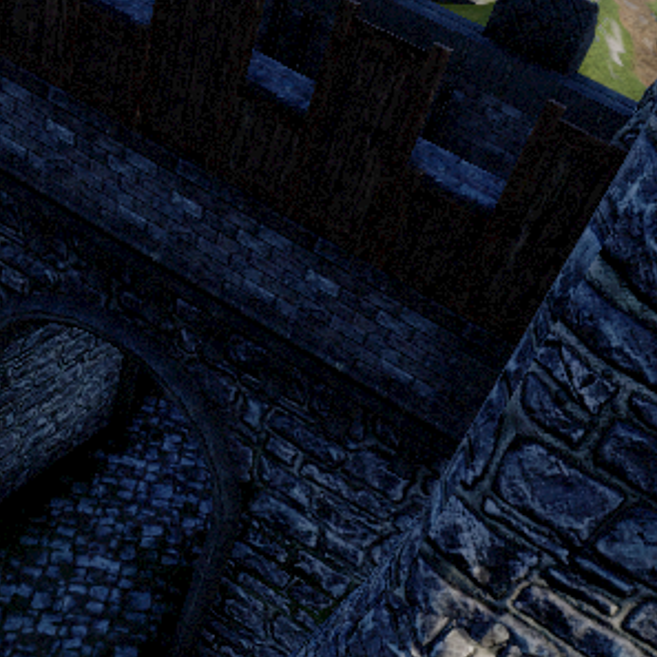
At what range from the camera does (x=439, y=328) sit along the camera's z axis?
7.53 meters

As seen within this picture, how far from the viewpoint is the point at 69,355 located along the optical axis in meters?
14.7

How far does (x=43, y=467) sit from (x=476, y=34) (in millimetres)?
12675

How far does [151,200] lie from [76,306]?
9.09 feet

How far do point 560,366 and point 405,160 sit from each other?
3.22 metres

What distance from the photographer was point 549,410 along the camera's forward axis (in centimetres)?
418

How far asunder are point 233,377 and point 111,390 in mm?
8033

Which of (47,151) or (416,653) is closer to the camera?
(416,653)

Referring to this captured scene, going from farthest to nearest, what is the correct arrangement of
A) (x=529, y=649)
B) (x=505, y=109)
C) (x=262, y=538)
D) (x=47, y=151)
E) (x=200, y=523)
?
(x=200, y=523) > (x=262, y=538) > (x=505, y=109) > (x=47, y=151) > (x=529, y=649)

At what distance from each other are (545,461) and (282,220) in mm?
4517

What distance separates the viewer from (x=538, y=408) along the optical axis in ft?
13.9

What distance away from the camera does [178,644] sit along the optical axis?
13094 millimetres

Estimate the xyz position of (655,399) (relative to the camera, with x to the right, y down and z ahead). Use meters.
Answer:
(1.85, 0.39, 3.81)

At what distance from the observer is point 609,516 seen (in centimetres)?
426

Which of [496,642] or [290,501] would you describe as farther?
[290,501]

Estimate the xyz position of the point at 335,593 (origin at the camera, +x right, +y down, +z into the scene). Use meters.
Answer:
(0.16, 4.04, 10.89)

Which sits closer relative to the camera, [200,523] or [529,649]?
[529,649]

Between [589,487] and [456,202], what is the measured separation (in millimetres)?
3246

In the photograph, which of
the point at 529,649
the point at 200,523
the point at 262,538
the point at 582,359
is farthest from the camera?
the point at 200,523

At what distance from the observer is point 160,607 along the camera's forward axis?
1466cm

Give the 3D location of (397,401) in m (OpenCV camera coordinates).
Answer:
(0.83, 0.83, 8.11)

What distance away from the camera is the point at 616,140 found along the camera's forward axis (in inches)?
249

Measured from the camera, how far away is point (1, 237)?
11.0 metres
